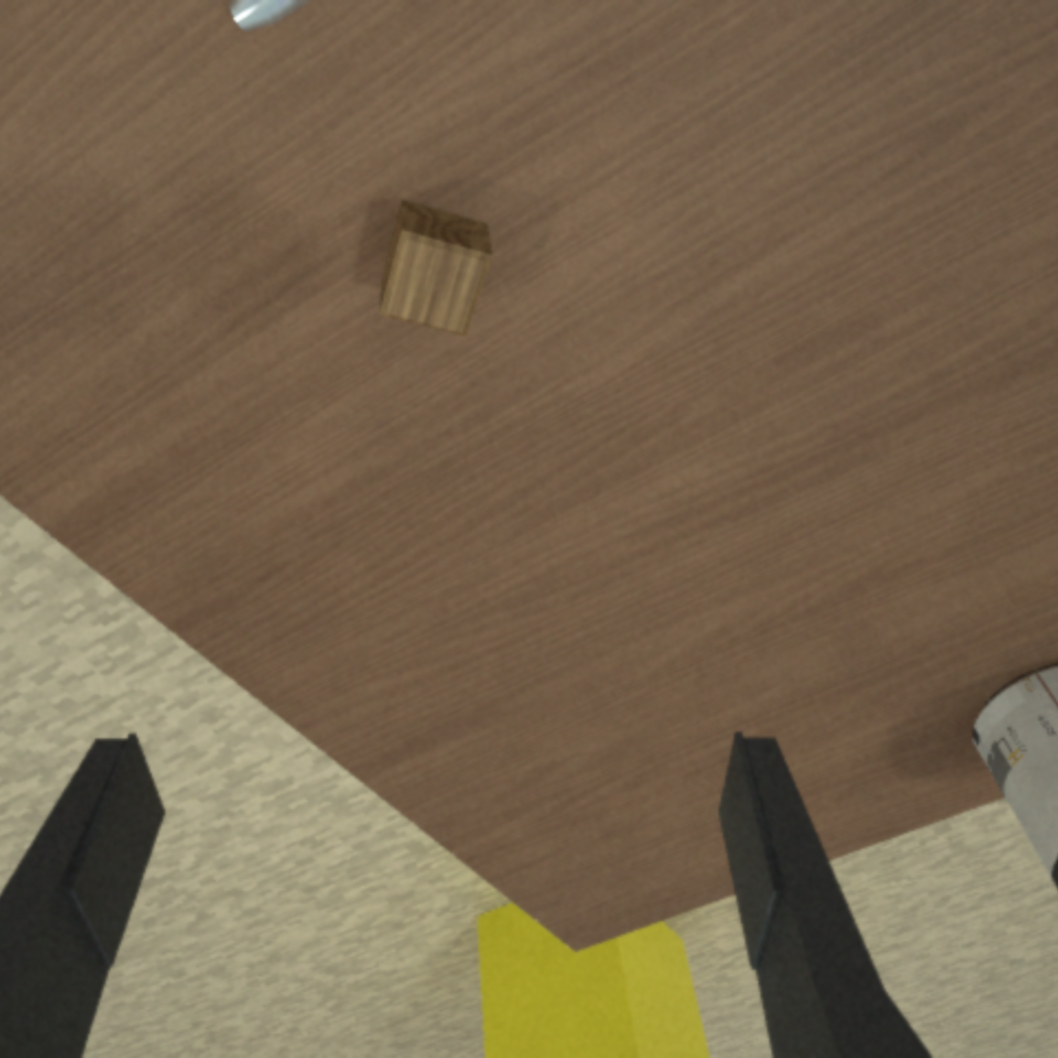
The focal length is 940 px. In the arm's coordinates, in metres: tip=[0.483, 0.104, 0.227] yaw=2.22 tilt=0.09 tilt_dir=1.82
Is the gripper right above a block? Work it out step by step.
Block: at (435, 267)
Going straight down, the gripper lands at: (424, 274)
Error right in the image: about 0.002 m
Error up in the image: about 0.001 m
Image right, in the arm's axes = (cos(yaw), sin(yaw)) = (cos(2.22), sin(2.22)) = (-0.605, 0.797)
Image up, in the arm's axes = (-sin(yaw), cos(yaw)) = (-0.797, -0.605)
Move = error right * image right + error up * image up = 0.002 * (-0.605, 0.797) + 0.001 * (-0.797, -0.605) = (-0.002, 0.001) m
New position = tip + move = (0.483, 0.104) + (-0.002, 0.001) = (0.481, 0.105) m
Distance to move = sqrt((-0.002)^2 + 0.001^2) = 0.002 m
Lined up (within 0.02 m)? 0.002 < 0.02, so yes
